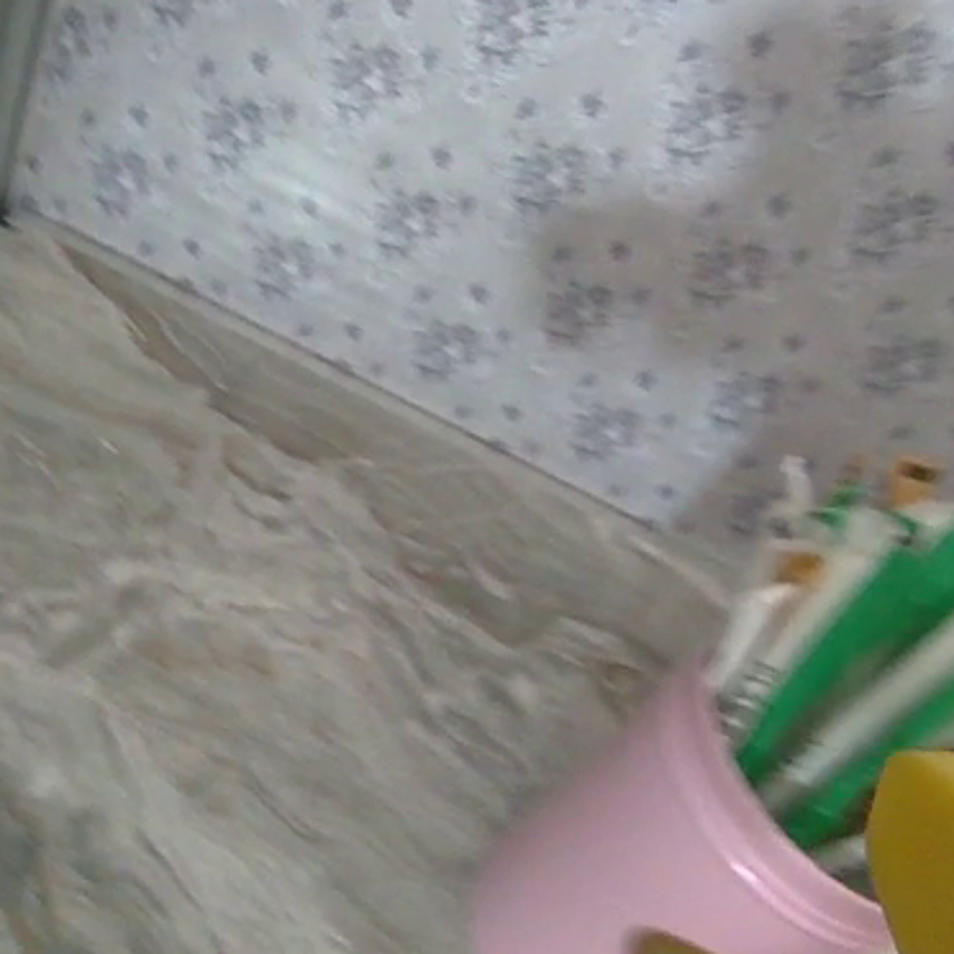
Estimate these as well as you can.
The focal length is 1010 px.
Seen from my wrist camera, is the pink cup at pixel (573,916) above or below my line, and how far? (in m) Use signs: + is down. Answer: +0.230
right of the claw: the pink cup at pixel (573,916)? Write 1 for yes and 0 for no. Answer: 1
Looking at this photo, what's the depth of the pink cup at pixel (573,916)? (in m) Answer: 0.346
